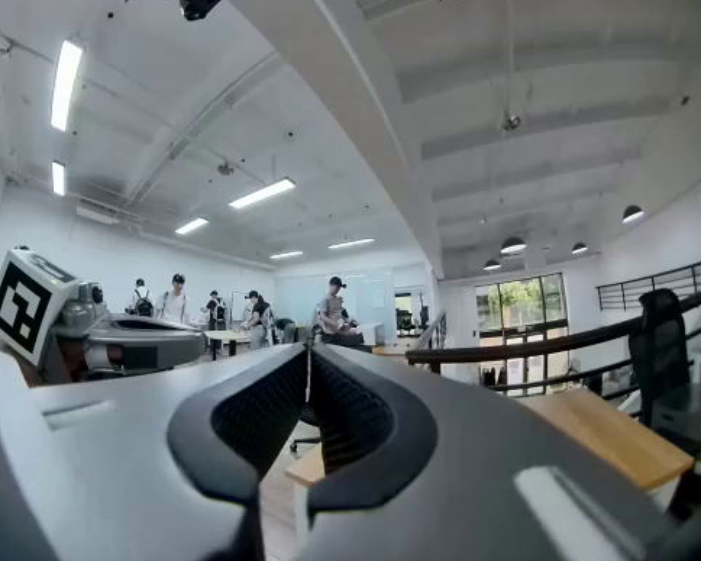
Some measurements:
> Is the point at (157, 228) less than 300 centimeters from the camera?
nope
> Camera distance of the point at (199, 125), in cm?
Roughly 191.3 centimeters.
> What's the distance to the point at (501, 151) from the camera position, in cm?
It's 327.4 centimeters away.
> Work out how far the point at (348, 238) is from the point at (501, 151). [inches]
I'd say 174.9 inches.
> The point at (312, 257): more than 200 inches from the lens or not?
yep
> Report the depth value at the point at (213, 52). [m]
Roughly 1.120 meters.
